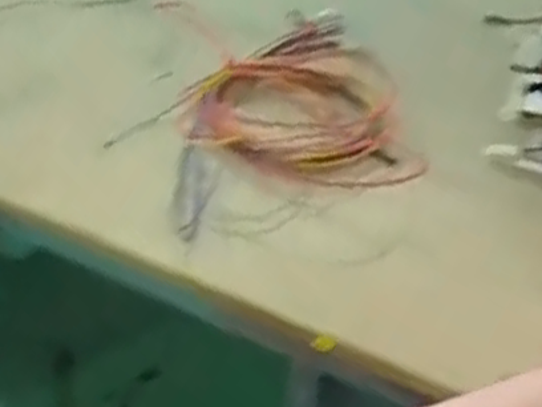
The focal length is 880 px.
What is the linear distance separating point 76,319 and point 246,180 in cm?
91.2

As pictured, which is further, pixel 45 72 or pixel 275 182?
pixel 45 72

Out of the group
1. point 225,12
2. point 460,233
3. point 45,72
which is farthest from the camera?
point 225,12

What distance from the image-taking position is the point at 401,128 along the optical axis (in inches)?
27.65

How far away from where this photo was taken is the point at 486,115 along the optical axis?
2.566 ft

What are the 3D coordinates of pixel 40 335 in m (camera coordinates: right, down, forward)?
(-0.407, 0.234, 1.539)

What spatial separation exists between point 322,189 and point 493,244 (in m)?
0.132

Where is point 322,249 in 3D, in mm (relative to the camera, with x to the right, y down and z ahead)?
(37, 34, 653)

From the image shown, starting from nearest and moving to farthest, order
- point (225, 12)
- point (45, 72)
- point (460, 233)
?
point (460, 233) → point (45, 72) → point (225, 12)

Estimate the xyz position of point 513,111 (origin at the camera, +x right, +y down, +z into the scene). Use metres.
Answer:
(0.199, -0.076, 0.743)

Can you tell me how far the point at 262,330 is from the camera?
23.84 inches

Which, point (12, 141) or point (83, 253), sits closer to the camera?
point (83, 253)

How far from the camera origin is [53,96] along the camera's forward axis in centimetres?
93.7

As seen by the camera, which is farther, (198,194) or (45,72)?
(45,72)

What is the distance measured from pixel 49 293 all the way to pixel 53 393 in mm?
211

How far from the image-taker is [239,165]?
27.57 inches

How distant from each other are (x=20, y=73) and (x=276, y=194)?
1.290 feet

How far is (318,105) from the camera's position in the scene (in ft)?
2.568

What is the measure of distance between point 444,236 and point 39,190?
1.686 feet

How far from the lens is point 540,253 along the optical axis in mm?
632

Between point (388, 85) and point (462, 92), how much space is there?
81 millimetres

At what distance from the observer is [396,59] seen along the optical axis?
98.7 centimetres

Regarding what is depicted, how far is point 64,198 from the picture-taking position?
3.249ft
